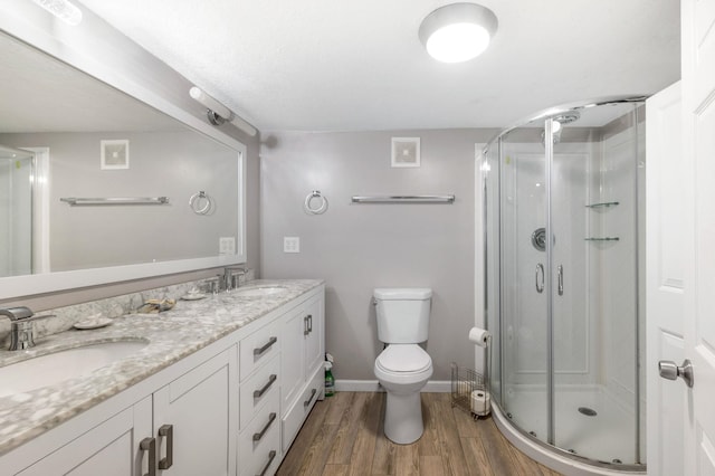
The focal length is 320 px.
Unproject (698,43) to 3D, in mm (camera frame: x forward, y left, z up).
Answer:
(743, -799, 457)

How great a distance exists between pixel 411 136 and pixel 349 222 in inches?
33.3

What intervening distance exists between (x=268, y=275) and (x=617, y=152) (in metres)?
2.53

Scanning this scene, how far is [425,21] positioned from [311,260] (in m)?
1.78

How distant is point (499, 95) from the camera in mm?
1950

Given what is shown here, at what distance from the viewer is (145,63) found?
148cm

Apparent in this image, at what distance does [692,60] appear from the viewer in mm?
773

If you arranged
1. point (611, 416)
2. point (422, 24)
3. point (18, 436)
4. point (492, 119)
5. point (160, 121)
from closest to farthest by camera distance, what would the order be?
point (18, 436) < point (422, 24) < point (160, 121) < point (611, 416) < point (492, 119)

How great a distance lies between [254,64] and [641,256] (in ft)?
7.61

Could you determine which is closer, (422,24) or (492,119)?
(422,24)

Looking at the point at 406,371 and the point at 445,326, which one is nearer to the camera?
the point at 406,371

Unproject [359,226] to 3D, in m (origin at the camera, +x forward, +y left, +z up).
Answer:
(2.54, -0.01, 0.09)

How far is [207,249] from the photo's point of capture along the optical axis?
1965mm

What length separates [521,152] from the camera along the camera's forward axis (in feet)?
6.88

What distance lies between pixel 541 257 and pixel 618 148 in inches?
30.7

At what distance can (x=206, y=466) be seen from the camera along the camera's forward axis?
1015 millimetres

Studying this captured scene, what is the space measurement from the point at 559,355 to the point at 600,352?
26cm

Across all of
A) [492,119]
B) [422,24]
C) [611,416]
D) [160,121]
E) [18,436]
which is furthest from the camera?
[492,119]

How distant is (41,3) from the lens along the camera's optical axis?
0.97 m

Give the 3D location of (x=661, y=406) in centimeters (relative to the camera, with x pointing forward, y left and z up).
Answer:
(120, -116, -64)

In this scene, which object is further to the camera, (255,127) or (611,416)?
(255,127)

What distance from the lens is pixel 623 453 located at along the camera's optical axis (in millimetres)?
1615

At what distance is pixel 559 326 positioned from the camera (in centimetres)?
205
